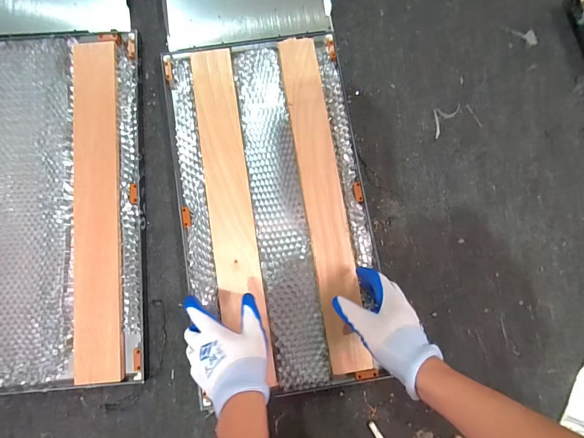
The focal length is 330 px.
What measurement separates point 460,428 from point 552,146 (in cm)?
48.9

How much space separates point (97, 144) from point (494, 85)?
67.3 cm

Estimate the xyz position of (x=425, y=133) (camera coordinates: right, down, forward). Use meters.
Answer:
(0.221, -0.144, 0.575)

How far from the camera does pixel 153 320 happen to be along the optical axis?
0.501 m

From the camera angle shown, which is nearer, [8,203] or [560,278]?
[8,203]

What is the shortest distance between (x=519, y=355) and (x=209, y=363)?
1.533 feet

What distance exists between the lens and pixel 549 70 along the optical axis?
2.002ft

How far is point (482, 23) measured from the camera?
0.614 meters

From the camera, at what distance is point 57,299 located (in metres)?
0.485

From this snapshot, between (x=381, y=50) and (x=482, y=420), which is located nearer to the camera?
(x=482, y=420)

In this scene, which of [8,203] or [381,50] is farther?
[381,50]

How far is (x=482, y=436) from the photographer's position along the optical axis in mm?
330

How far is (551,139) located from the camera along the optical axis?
0.587 metres

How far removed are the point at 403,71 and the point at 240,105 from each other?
0.942ft

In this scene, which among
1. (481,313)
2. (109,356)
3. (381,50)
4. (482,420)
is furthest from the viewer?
(381,50)

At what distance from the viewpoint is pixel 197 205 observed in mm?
523

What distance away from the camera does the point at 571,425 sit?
0.524 metres

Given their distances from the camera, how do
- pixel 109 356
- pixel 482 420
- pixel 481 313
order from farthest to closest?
pixel 481 313
pixel 109 356
pixel 482 420

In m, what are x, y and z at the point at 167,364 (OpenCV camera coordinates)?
(-0.189, 0.220, 0.494)

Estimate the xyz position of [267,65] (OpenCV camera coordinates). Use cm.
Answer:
(-4.3, -26.0, 56.6)

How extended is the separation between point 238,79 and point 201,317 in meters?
0.384

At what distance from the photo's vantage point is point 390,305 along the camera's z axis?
1.374 ft

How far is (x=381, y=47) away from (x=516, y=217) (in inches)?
14.28
